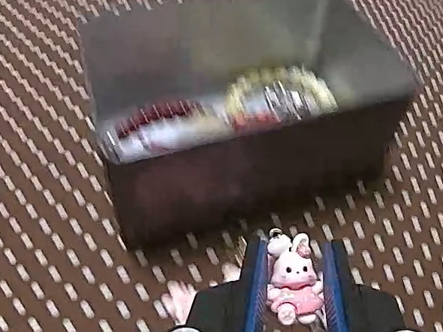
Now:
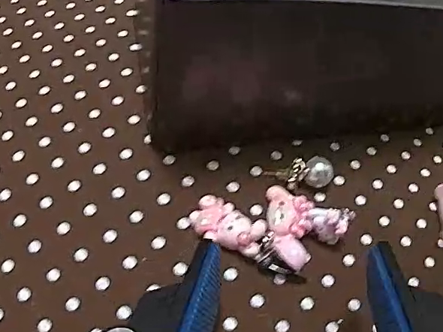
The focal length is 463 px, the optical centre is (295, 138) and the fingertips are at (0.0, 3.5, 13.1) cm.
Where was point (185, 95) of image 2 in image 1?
[134, 208]
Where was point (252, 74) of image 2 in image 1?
[196, 176]
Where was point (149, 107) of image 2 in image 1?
[116, 217]
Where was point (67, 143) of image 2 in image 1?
[58, 255]
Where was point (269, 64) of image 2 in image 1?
[208, 164]
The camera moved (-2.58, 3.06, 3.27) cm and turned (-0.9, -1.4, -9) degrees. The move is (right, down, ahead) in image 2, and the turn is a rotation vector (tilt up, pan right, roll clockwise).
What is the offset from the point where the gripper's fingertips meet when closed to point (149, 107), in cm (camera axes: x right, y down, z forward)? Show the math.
Same point in image 1: (116, 217)
Lens distortion: too large to triangulate
Estimated depth ~ 15.8 cm
Right of the camera ~ -5.2 cm
Down from the camera ~ -1.1 cm
Offset = (right, down, depth) - fingertips = (-5.2, -1.1, 15.8) - (0.0, 3.5, 13.1) = (-5.2, -4.6, 2.7) cm
Between the fingers? no
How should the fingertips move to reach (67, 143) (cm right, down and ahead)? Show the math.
Same point in image 1: (58, 255)
Lens distortion: too large to triangulate
Estimated depth ~ 15.6 cm
Right of the camera ~ -8.4 cm
Down from the camera ~ 0.2 cm
Offset = (right, down, depth) - fingertips = (-8.4, 0.2, 15.6) - (0.0, 3.5, 13.1) = (-8.4, -3.3, 2.5) cm
Between the fingers? no
